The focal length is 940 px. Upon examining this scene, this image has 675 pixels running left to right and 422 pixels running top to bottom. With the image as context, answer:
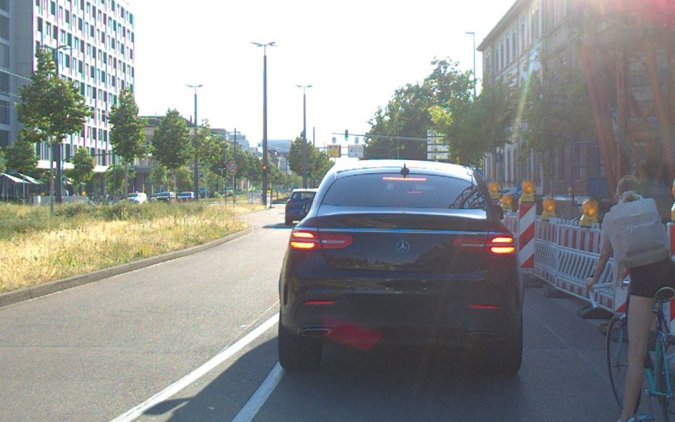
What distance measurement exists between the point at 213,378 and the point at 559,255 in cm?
725

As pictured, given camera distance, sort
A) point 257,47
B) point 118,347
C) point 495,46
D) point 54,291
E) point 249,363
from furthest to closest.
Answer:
1. point 257,47
2. point 495,46
3. point 54,291
4. point 118,347
5. point 249,363

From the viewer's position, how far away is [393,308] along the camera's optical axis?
7.00 metres

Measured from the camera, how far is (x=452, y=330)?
6.99 meters

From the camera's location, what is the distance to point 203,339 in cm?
954

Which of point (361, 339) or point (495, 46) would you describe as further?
point (495, 46)

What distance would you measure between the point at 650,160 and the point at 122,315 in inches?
357

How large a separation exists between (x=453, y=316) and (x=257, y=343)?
2.93 m

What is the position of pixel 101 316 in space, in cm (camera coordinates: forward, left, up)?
(1105, 268, -114)

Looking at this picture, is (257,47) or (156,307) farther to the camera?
(257,47)

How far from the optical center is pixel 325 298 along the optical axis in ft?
23.2

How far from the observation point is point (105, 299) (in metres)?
12.7

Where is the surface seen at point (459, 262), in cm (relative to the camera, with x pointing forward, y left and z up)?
(695, -91, -36)

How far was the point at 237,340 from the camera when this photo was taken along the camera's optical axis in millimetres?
9372

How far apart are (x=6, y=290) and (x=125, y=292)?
171cm

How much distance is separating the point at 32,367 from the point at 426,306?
3.41 m

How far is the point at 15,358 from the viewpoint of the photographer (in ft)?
28.1

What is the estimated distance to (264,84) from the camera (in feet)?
243

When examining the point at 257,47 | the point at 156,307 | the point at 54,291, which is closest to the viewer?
the point at 156,307

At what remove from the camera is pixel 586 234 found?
1222 cm

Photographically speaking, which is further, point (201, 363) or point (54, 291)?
point (54, 291)

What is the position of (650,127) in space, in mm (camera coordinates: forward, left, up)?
(15827, -5416, 1366)

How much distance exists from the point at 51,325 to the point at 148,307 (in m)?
1.60
